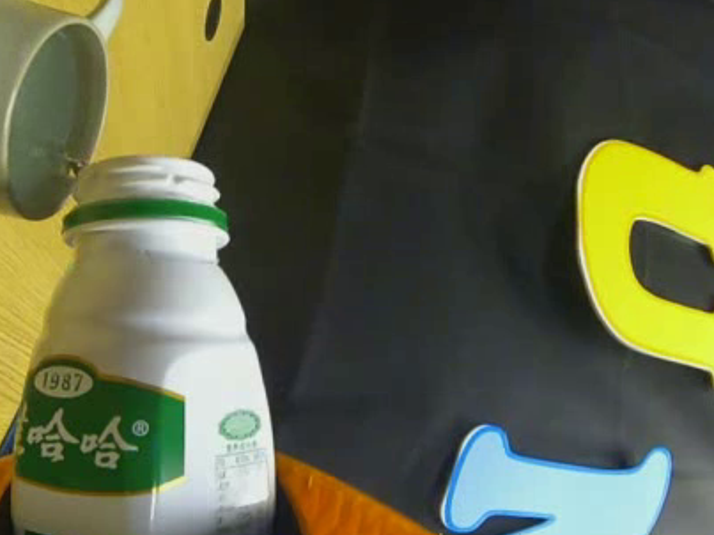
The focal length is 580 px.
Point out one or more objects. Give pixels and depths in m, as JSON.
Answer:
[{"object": "white bottle", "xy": [146, 403], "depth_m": 0.093}]

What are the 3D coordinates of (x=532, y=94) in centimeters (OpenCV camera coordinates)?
(22.2, -21.5, 61.8)

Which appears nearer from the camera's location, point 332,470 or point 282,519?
point 282,519

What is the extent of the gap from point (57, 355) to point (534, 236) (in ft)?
1.773

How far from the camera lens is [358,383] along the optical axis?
49.4 cm

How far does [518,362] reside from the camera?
51.8 cm

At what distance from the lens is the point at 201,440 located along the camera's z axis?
99 mm

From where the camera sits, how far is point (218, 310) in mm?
111

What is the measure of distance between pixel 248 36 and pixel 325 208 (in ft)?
0.779

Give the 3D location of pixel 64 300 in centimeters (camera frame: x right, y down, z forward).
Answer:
(-5.8, 0.8, 10.1)

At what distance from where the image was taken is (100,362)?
0.094 meters

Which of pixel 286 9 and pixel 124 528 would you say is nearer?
pixel 124 528

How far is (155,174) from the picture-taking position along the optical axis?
0.361 ft

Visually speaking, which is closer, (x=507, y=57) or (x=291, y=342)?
(x=291, y=342)

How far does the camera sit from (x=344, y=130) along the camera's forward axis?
59.4cm

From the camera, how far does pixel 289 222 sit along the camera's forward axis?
1.807 ft

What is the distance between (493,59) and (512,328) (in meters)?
0.339
